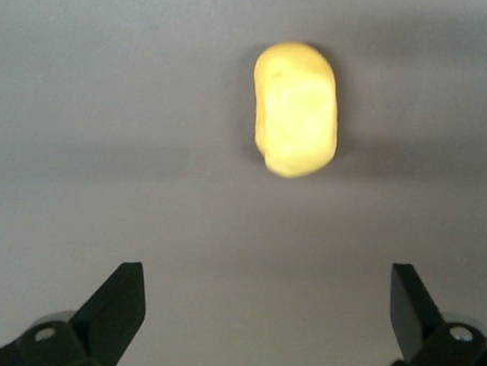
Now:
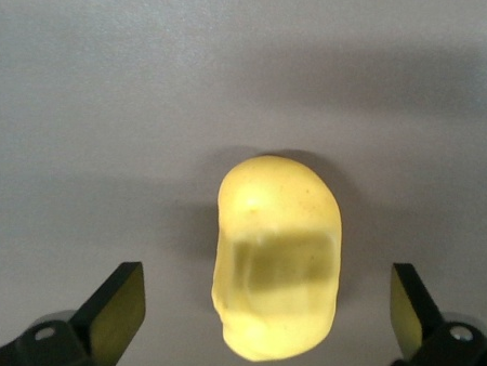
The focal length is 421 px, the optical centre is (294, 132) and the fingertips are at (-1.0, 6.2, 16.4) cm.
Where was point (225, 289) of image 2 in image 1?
[264, 126]
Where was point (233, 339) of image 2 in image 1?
[271, 159]
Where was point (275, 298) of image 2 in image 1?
[297, 129]
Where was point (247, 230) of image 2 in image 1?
[275, 86]
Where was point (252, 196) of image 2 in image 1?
[277, 63]
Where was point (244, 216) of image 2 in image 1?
[272, 77]
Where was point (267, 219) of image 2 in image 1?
[291, 79]
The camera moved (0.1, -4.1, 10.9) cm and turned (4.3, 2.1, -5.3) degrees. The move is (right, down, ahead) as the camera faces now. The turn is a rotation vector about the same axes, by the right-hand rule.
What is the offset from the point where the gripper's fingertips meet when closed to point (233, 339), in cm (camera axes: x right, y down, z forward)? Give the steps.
Match in image 1: (271, 159)
Lens distortion: small
Without the rotation = (271, 159) rotated by (-4.3, -2.1, 5.3) degrees = (251, 188)
Parallax in y = 188 - 339 = -151 px
Pixels from centre = 188 - 132 = 56 px
Depth = (focal length * move down - pixels from centre * move ahead) / parallax = (421 * (-4.1) - 56 * 10.9) / (-151) = (-1726.1 - 610.4) / (-151) = -2336.5 / (-151) = 15.5 cm
Right of the camera = (x - centre x) * depth / focal length = (233 - 294) * 15.5 / 421 = -2.2 cm
Down from the camera = (y - centre y) * depth / focal length = (339 - 132) * 15.5 / 421 = 7.6 cm
Offset = (right, down, depth) - fingertips = (-2.2, 7.6, 15.5) - (-1.0, 6.2, 16.4) = (-1.2, 1.4, -0.9) cm
If I closed now, would that point be between the fingertips? maybe
